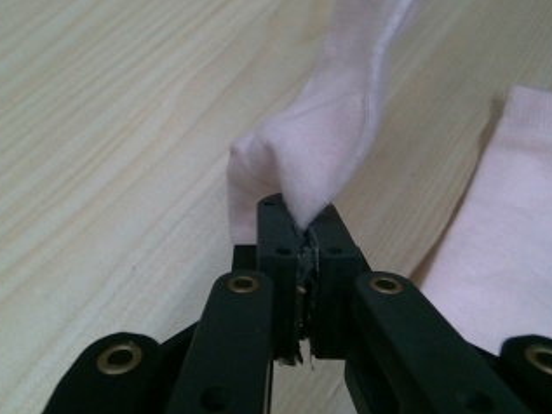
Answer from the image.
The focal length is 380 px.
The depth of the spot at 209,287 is 130 mm.
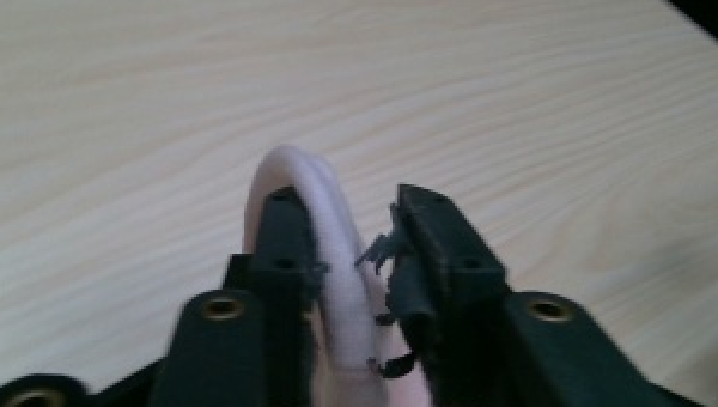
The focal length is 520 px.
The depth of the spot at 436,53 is 321 mm.
